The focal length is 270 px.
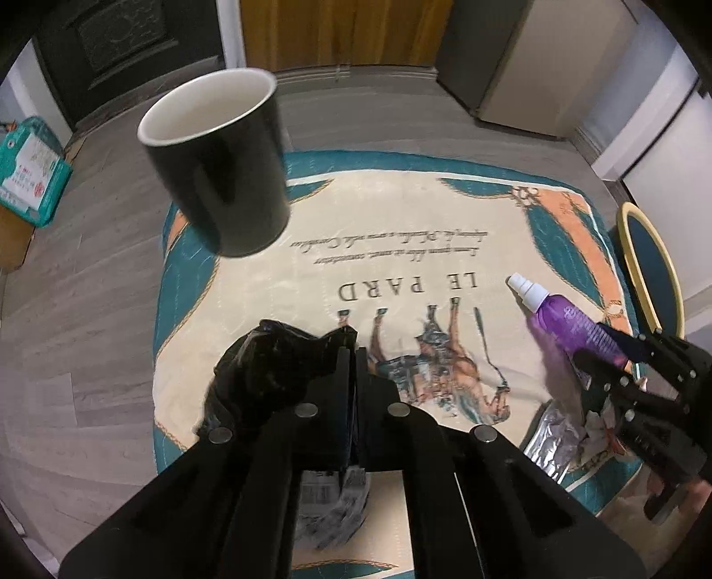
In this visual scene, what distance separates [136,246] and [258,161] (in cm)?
51.1

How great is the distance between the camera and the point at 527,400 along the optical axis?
6.78 inches

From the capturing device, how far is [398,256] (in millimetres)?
206

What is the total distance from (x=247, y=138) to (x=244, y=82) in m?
0.052

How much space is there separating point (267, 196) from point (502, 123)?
86.4cm

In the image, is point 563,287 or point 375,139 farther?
point 375,139

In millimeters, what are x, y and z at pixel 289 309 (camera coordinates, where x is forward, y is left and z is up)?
(183, 42, -12)

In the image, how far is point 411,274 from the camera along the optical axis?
0.202 m

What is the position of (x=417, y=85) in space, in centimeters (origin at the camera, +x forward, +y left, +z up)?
(71.8, -22.2, 70.0)

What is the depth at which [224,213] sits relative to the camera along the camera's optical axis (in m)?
0.147

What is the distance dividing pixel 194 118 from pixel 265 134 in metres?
0.059

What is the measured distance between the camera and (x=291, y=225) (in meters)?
0.208

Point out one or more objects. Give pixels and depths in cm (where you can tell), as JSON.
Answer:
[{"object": "black plastic bag", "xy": [267, 370]}, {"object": "black cup", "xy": [217, 164], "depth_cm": 11.2}, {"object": "crumpled silver foil wrapper", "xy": [551, 438], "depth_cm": 15.0}, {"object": "teal pack", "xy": [31, 169]}]

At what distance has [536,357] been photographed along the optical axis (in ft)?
0.611

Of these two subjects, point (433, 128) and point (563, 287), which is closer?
point (563, 287)

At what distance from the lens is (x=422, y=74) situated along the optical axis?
26.73 inches

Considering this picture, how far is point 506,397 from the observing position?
17.3 cm

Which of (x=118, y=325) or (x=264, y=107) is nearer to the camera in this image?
(x=264, y=107)
